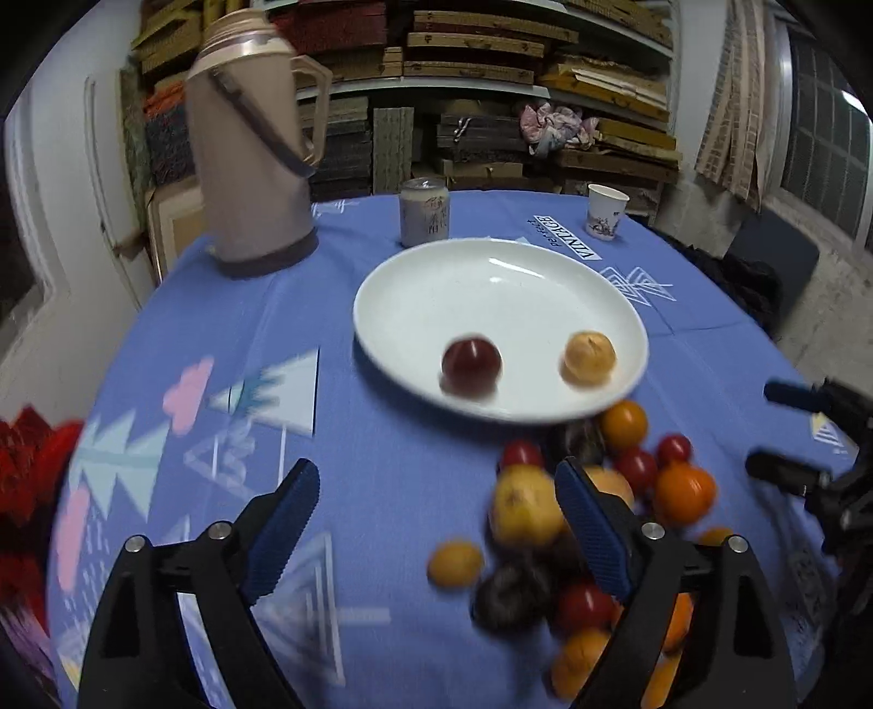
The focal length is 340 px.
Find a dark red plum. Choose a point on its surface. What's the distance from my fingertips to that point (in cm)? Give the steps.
Where the fingertips would meet: pixel (437, 458), depth ≈ 13.1 cm
Dark red plum: pixel (471, 364), depth ≈ 21.5 cm
Forward = object depth − fingertip depth = 21.5 − 13.1 = 8.4 cm
Right of the fingertips ≈ 2.1 cm
Down from the fingertips ≈ -3.9 cm
Distance = √(forward² + right² + down²) = √(8.4² + 2.1² + (-3.9)²) = 9.5 cm
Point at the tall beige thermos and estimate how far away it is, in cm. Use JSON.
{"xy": [251, 153], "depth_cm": 28.1}
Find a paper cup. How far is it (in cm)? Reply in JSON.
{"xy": [606, 211], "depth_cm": 45.4}
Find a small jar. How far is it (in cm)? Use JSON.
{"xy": [424, 211], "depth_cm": 37.7}
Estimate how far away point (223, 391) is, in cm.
24.7
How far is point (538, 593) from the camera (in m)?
0.132
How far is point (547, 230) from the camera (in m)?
0.495
